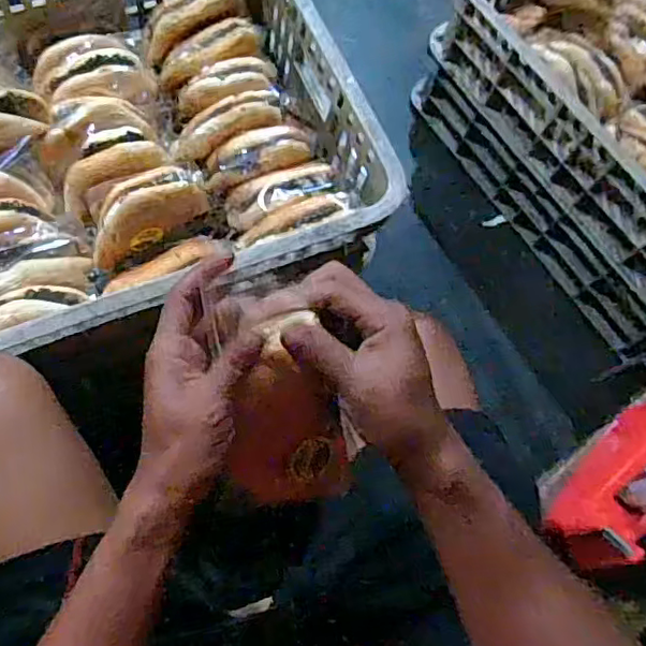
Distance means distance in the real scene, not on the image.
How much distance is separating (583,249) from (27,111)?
0.77 metres

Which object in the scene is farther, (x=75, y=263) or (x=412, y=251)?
(x=412, y=251)

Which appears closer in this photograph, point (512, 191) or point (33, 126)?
point (33, 126)

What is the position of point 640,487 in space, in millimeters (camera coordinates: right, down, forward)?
(291, 153, 668)

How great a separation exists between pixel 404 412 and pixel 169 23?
22.04 inches

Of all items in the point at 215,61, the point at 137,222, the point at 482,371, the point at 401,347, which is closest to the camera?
the point at 401,347

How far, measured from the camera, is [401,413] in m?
0.38

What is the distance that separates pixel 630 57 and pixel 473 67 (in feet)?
0.70

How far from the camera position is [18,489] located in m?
0.48

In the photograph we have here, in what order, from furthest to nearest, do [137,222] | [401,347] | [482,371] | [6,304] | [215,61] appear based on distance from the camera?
1. [482,371]
2. [215,61]
3. [137,222]
4. [6,304]
5. [401,347]

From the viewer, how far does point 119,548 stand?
1.208 ft

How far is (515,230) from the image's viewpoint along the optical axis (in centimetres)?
106.8

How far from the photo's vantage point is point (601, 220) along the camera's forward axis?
90.8cm

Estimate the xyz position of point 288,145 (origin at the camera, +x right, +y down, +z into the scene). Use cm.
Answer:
(-4.1, -19.3, 67.6)

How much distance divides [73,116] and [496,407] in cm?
71.2

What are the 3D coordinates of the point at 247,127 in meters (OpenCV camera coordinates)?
(-0.088, -0.220, 0.693)

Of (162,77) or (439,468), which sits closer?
(439,468)

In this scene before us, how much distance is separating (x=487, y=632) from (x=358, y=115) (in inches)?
17.98

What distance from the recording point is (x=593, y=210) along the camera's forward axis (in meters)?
0.91

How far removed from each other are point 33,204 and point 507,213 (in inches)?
28.87

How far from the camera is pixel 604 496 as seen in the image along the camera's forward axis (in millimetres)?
686

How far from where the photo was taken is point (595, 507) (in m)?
0.68

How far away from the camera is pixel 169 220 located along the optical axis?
2.196ft
